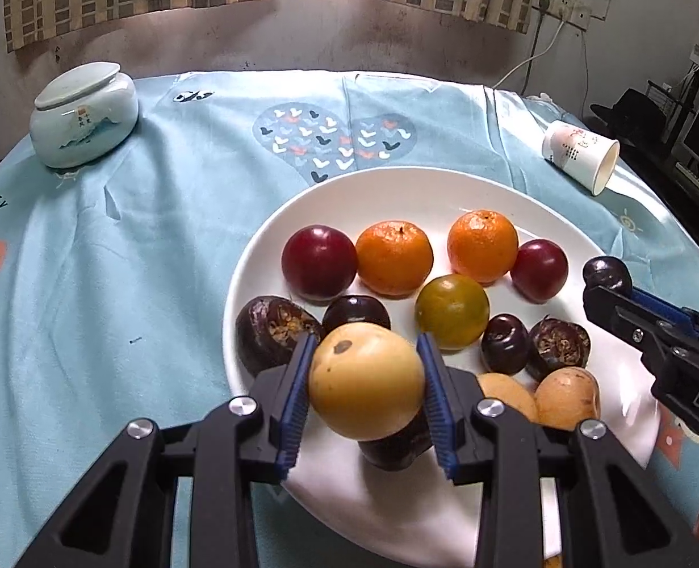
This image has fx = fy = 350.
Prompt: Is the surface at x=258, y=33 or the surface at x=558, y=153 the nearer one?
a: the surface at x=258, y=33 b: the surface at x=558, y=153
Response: b

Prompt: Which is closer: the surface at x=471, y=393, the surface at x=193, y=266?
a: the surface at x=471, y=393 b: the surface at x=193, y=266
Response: a

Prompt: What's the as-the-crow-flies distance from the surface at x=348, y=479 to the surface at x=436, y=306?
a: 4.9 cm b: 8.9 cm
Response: b

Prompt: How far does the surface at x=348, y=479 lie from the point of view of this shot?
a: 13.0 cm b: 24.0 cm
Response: a

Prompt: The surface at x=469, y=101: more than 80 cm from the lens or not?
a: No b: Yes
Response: a

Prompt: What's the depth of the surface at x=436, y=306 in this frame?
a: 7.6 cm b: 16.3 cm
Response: b

